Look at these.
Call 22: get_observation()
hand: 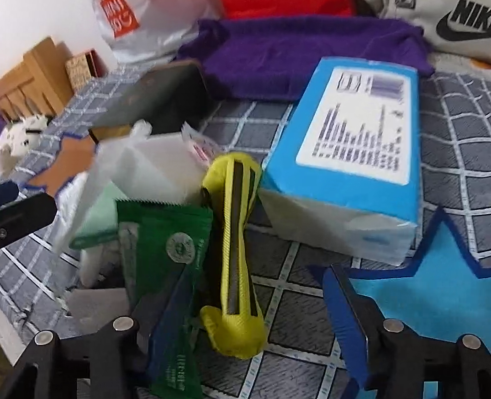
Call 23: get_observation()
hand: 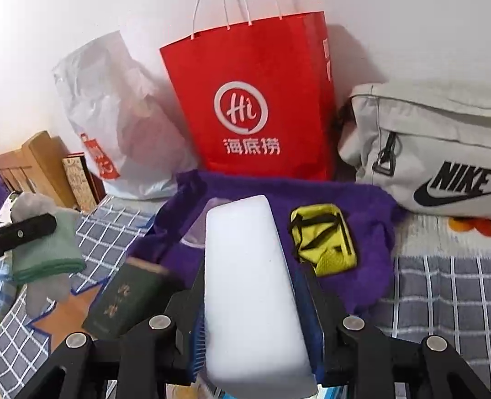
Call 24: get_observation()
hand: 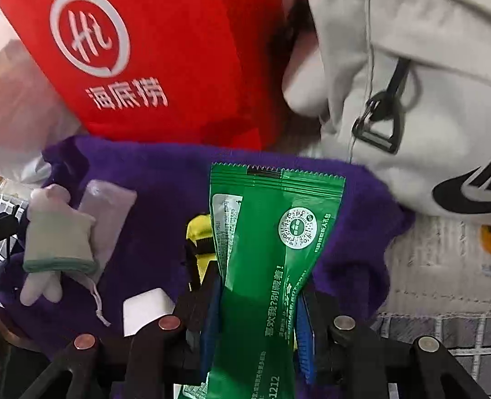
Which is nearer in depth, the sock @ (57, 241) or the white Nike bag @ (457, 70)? The white Nike bag
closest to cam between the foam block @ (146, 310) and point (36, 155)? The foam block @ (146, 310)
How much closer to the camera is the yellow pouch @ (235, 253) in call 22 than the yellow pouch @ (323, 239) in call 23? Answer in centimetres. 23.7 cm
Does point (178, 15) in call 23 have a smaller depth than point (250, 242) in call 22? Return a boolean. False
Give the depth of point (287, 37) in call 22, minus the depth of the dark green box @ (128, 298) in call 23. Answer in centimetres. 9.4 cm
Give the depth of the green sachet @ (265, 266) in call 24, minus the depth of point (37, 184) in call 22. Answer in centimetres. -22.6 cm
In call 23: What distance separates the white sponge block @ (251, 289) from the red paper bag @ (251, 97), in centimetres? Approximately 32.8 cm
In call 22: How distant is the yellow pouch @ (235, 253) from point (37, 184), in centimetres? Approximately 37.0 cm
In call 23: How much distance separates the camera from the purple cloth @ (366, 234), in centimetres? Approximately 33.2 cm
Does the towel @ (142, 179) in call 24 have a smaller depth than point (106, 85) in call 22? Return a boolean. True
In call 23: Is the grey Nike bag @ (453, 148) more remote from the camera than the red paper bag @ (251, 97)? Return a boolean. False
